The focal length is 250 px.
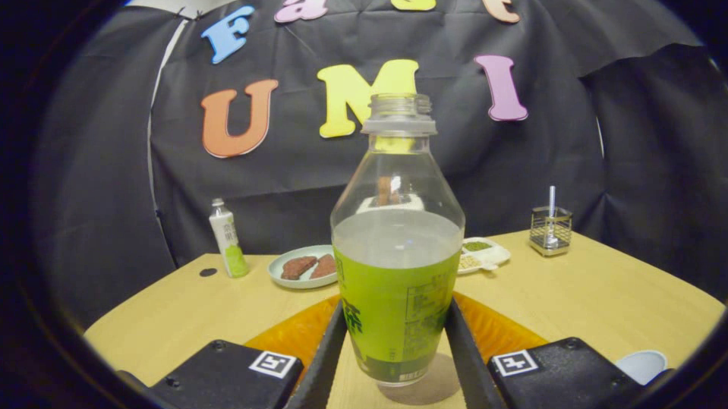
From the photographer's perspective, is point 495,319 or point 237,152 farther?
point 237,152

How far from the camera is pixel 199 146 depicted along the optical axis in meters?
0.685

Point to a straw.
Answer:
(552, 201)

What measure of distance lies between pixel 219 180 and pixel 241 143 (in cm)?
15.5

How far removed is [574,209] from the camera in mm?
646

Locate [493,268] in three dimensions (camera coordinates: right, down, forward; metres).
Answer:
(0.232, 0.138, 0.386)

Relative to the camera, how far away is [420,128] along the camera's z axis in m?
0.092

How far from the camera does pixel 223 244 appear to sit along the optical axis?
48.3cm

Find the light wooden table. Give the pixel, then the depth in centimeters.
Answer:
(589, 294), 22.2 centimeters

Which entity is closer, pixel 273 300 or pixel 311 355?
pixel 311 355

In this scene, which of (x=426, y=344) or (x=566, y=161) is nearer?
(x=426, y=344)

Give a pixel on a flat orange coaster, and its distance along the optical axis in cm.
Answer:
(293, 336), 9.4 cm

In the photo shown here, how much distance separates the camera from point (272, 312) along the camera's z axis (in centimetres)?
35.3

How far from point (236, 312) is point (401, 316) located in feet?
1.279

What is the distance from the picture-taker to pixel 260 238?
0.723 meters

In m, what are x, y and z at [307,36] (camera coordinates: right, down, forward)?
(-0.235, -0.679, 0.653)

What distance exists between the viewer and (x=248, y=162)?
2.295 ft

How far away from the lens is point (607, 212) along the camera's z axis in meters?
0.595

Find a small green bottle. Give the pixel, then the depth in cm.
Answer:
(228, 239), 48.6 cm

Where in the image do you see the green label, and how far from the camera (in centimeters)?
(396, 279), 8.8 centimeters

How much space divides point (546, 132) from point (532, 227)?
454mm

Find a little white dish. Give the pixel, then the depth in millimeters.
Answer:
[484,253], 451 millimeters

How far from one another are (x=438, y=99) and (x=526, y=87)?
34.5 centimetres
